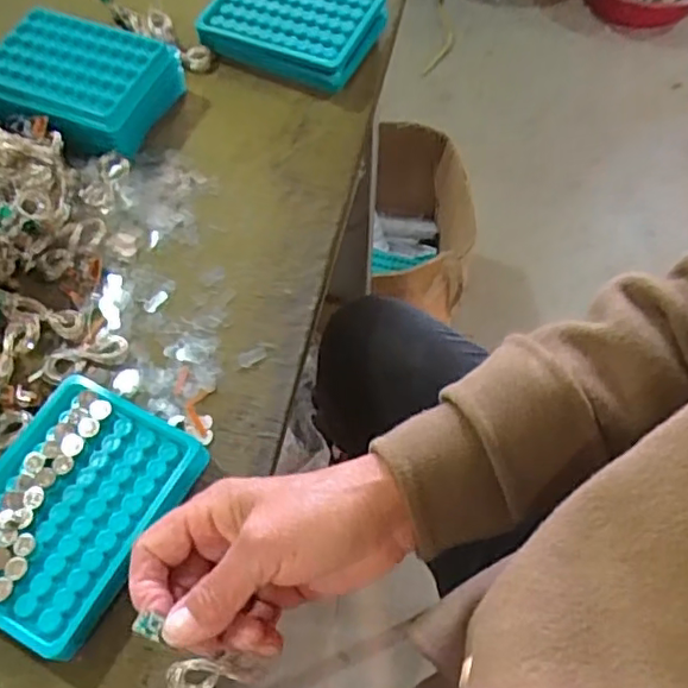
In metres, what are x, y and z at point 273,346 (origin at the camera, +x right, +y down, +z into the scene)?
(-0.045, 0.002, 0.435)

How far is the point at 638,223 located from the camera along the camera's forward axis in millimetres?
1382

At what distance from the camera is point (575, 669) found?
0.23 meters

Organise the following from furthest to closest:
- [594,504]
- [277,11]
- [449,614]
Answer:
[277,11], [449,614], [594,504]

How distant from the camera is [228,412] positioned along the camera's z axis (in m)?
0.41

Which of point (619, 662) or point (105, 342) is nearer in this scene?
point (619, 662)

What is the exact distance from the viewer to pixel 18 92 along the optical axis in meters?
0.49

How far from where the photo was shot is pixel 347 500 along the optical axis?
11.66 inches

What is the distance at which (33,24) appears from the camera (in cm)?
52.2

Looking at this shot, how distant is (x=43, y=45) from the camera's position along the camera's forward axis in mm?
513

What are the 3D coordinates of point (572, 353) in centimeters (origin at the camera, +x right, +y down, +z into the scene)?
(11.3, 0.5, 34.1)

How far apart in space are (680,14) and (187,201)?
1.48 meters

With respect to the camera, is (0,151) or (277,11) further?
(277,11)

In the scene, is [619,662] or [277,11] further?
[277,11]

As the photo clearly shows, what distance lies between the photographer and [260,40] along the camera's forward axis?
1.757 ft

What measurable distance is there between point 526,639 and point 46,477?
0.865 ft

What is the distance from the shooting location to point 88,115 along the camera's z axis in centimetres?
48.1

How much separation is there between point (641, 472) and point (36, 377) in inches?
13.69

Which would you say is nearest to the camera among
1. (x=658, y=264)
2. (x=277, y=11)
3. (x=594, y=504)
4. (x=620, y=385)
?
(x=594, y=504)

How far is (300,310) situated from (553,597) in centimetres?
25.2

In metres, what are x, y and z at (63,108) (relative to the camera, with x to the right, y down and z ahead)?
(-0.198, -0.165, 0.485)

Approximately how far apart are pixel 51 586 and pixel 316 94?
0.40 m

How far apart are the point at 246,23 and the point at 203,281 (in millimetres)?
224
